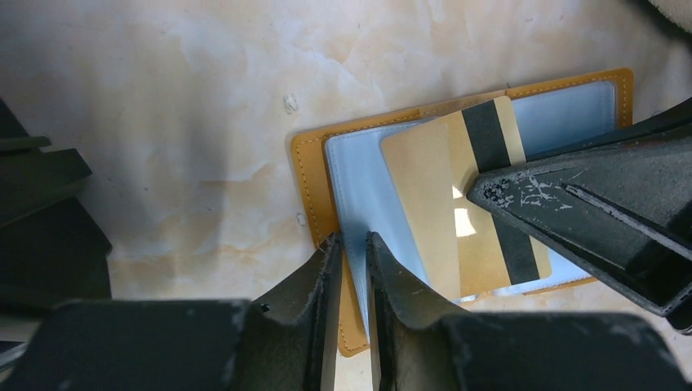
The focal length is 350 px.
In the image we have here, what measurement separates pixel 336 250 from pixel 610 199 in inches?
4.05

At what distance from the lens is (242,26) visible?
128mm

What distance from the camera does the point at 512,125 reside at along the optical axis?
14.2cm

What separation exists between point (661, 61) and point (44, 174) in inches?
10.99

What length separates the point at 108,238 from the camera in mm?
128

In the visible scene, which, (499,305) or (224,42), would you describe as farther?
(499,305)

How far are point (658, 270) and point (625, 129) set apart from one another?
5.5 centimetres

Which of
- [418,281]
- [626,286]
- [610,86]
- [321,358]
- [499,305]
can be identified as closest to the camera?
[321,358]

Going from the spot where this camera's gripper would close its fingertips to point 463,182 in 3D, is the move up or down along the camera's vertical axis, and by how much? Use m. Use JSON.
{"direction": "up", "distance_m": 0.025}

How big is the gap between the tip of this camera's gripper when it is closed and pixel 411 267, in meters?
0.031

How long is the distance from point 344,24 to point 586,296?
207 mm

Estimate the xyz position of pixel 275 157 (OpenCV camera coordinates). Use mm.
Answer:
(-30, -15, 140)

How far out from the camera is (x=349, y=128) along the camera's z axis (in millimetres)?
146

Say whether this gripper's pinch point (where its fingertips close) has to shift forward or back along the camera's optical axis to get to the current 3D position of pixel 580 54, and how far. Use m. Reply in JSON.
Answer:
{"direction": "forward", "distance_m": 0.026}

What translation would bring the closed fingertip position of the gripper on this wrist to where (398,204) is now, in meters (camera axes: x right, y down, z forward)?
(0.020, -0.016, 0.002)

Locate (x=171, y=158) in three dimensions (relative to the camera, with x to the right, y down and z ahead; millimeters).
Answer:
(-66, -14, 129)

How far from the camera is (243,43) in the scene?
0.423 ft

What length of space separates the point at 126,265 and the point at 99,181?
1.28 inches

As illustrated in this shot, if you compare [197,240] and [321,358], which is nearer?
[321,358]

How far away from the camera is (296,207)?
0.482 ft

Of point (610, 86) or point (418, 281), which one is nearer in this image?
point (418, 281)

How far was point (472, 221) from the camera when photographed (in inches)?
6.04

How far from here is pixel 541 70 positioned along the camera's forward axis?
17.0 cm

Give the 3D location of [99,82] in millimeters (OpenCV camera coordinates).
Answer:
(-85, -38, 118)

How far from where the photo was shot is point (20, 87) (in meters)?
0.112

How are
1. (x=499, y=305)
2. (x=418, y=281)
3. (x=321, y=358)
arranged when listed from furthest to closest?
(x=499, y=305) > (x=418, y=281) > (x=321, y=358)

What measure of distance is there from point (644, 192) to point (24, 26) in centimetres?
21.3
